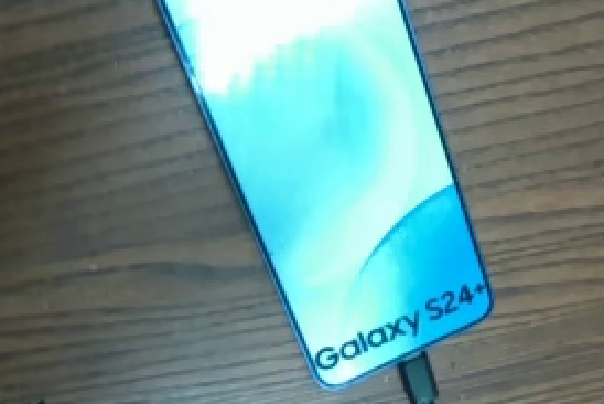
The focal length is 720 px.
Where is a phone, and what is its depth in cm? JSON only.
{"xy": [285, 14], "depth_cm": 23.1}
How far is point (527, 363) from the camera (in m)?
0.303
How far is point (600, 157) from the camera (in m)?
0.290
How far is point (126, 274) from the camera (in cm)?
24.3
